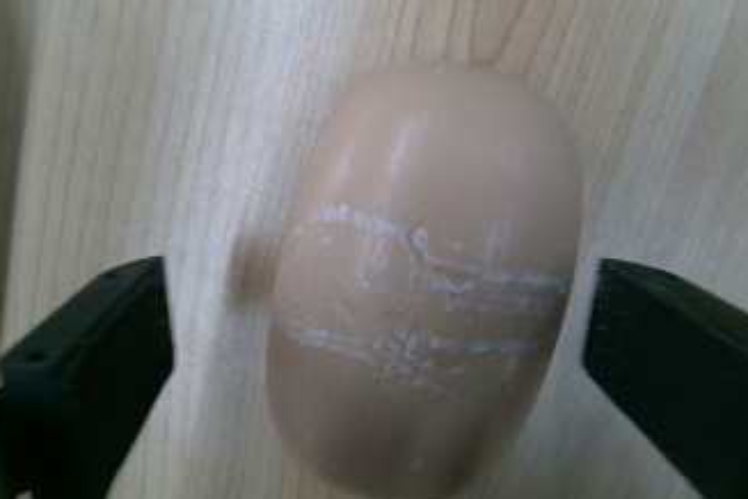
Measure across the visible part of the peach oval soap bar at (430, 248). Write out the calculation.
True size ≈ 7.6 cm
Opposite edges: (369, 496), (476, 68)
Size in the image = √((476 − 369)² + (496 − 68)²) = 441 px
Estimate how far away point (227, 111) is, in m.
0.118
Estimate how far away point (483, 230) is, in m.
0.077
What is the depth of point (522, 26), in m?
0.109
